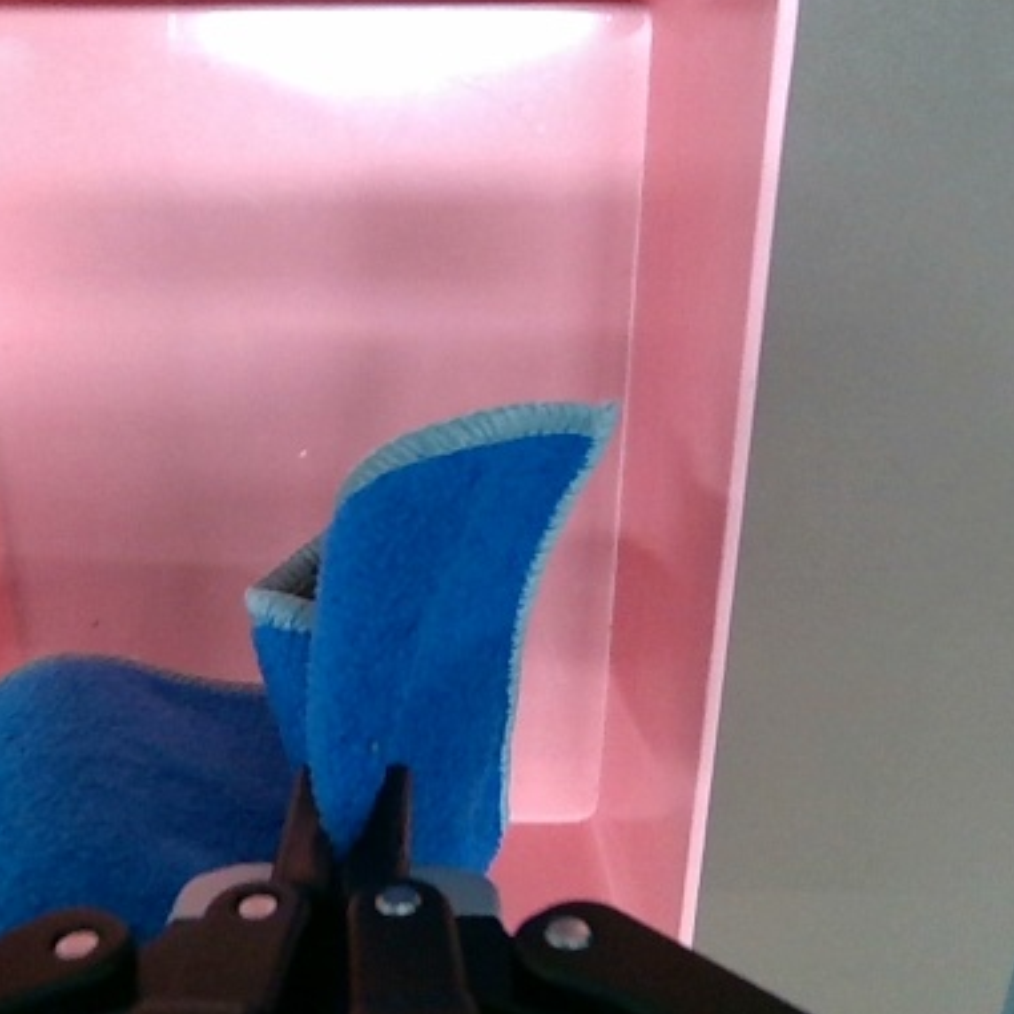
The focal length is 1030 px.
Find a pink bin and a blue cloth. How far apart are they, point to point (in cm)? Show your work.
Pink bin: at (118, 211), depth ≈ 33.0 cm
Blue cloth: at (392, 624), depth ≈ 15.0 cm
Difference in the image plane ≈ 13.7 cm
Depth difference = 33.0 − 15.0 = 18.0 cm
Distance = √(difference in the image plane² + depth difference²) = √(13.7² + 18.0²) = 22.6 cm
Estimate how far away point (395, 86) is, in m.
0.318
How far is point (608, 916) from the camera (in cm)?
11.1
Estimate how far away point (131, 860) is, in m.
0.157
